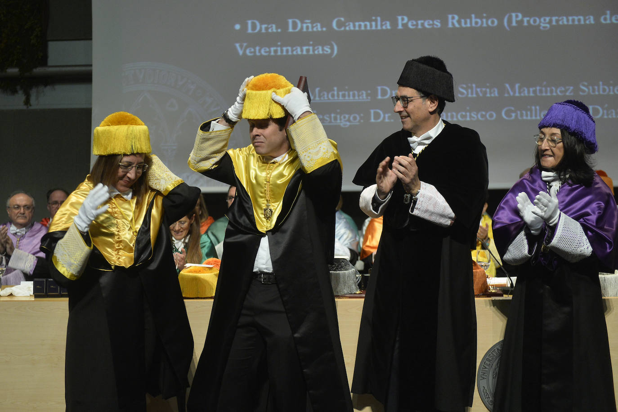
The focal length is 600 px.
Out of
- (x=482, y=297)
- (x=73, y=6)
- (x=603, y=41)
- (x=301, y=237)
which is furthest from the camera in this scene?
(x=73, y=6)

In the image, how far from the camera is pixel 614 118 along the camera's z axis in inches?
235

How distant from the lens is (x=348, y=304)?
3.15 m

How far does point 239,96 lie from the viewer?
2.52 m

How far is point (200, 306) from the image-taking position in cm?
317

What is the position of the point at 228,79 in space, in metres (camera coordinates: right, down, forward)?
(-0.83, -1.31, 6.25)

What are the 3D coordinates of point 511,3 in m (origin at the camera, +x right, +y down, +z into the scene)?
(1.98, -1.98, 5.92)

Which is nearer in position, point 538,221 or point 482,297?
point 538,221

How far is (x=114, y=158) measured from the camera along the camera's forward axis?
2.62m

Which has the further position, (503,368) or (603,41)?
(603,41)

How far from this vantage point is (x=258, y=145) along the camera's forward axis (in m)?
2.48

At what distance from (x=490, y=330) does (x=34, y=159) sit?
677 cm

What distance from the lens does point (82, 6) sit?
7.64m

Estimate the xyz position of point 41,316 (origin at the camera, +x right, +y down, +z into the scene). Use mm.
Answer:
(-1413, 584, 3195)

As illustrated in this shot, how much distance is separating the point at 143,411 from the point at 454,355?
137 cm

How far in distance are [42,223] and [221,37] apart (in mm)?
2890

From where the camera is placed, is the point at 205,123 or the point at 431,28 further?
the point at 431,28

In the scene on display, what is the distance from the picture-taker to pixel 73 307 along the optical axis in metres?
2.62

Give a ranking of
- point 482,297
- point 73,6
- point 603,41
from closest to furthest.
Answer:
point 482,297 → point 603,41 → point 73,6

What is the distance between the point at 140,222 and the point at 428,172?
1.29 meters

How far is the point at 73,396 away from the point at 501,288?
88.6 inches

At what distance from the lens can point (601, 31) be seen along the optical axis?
5863mm

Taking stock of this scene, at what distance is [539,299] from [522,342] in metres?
0.22
